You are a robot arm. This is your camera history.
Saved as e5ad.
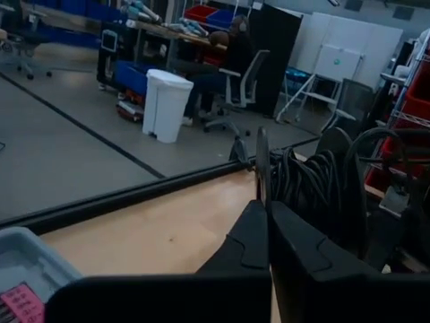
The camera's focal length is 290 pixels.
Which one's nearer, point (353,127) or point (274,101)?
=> point (353,127)
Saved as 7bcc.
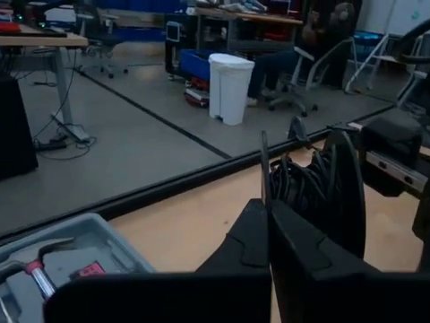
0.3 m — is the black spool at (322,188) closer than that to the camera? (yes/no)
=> Yes
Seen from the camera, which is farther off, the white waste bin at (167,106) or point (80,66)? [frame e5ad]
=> point (80,66)
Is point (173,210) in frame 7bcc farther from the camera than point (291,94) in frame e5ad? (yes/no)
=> No
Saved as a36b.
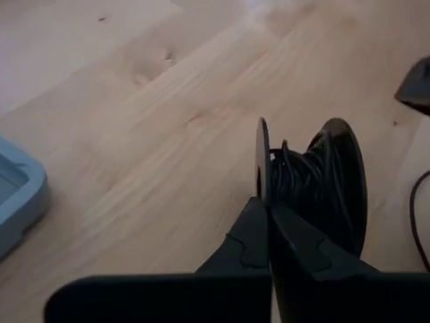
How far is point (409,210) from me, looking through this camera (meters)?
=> 0.16
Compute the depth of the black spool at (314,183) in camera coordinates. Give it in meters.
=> 0.11
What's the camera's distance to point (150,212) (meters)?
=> 0.16
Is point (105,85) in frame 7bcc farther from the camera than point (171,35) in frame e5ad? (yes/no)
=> Yes
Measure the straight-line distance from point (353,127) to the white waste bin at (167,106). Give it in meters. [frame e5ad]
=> 1.93
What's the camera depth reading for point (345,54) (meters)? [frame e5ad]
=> 4.33
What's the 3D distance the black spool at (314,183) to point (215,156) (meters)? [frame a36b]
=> 0.08
